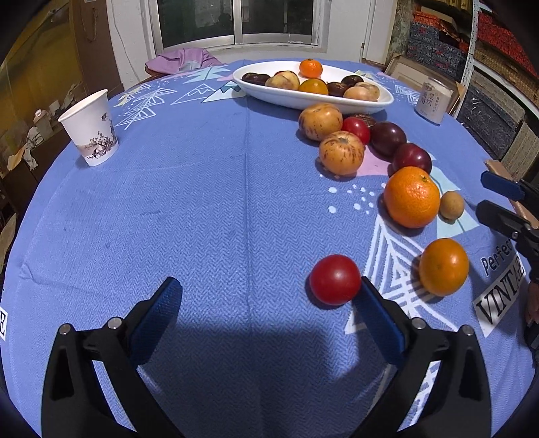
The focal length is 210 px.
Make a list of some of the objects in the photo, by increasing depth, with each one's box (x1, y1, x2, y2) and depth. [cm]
- red cherry tomato: [309, 254, 361, 306]; 9.3 cm
- orange: [383, 167, 440, 228]; 11.4 cm
- red cherry tomato: [342, 116, 371, 145]; 17.6 cm
- white oval plate: [233, 61, 394, 114]; 20.2 cm
- orange: [298, 79, 329, 95]; 21.0 cm
- orange: [299, 59, 323, 78]; 31.3 cm
- purple cloth: [146, 48, 223, 74]; 73.9 cm

